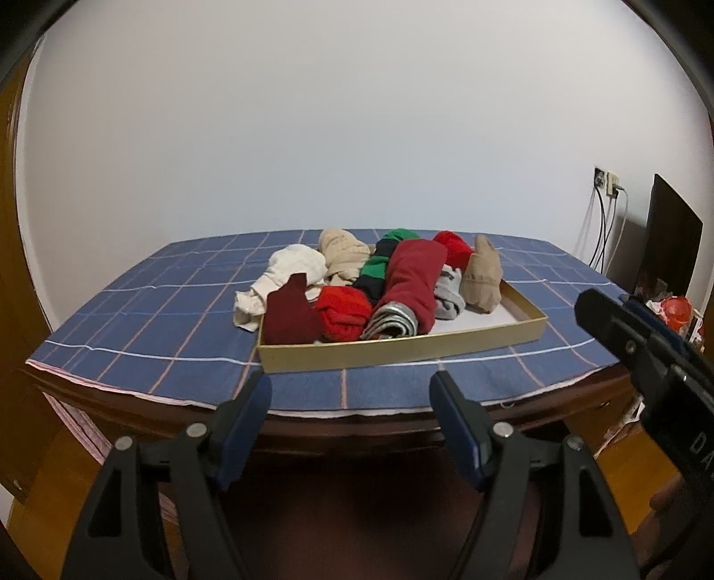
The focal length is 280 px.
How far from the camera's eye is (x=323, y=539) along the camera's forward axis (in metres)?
0.202

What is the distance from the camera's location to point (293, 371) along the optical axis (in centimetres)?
22.6

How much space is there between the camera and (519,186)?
0.612 m

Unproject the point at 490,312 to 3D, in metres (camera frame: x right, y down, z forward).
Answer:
(0.172, 0.011, 0.300)

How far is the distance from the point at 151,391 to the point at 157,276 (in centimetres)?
33.8

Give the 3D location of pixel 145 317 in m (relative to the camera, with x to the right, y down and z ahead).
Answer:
(-0.282, 0.019, 0.307)

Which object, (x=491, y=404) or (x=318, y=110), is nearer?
(x=491, y=404)

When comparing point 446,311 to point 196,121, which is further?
point 196,121

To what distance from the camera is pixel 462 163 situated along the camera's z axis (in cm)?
59.5

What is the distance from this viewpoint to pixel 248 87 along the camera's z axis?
48.7cm

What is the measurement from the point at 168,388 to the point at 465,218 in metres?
0.738

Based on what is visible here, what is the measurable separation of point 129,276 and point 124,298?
13.5 centimetres

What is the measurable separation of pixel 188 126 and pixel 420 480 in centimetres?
87.9

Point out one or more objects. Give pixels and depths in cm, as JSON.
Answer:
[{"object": "shallow tan cardboard drawer tray", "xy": [402, 350], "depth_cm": 22.4}]

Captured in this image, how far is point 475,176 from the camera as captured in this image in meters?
0.610

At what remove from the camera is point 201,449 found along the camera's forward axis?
0.205ft

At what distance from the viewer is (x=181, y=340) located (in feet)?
0.871

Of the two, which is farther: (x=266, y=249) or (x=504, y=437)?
(x=266, y=249)
